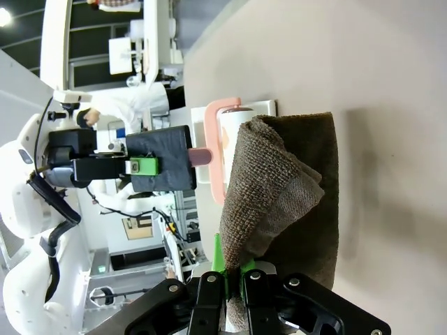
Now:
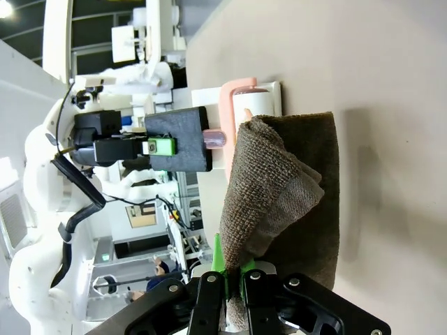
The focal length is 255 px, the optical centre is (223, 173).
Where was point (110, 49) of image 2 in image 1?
[107, 60]
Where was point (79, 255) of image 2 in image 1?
[75, 267]
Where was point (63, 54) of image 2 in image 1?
[61, 65]
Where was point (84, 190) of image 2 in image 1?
moved
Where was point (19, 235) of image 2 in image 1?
[16, 245]
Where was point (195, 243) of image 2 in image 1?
[191, 256]
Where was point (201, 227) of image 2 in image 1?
[198, 239]
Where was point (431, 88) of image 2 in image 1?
[418, 101]
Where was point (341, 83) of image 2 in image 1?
[333, 98]
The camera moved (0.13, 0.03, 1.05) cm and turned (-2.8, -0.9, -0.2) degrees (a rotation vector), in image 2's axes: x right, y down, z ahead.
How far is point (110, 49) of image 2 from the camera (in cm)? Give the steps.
Same point in image 1: (107, 60)
Lens distortion: too large to triangulate
Estimated depth ≈ 461.5 cm
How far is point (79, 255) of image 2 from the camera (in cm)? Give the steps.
Same point in image 1: (75, 267)
Lens distortion: too large to triangulate
Estimated depth ≈ 405.4 cm
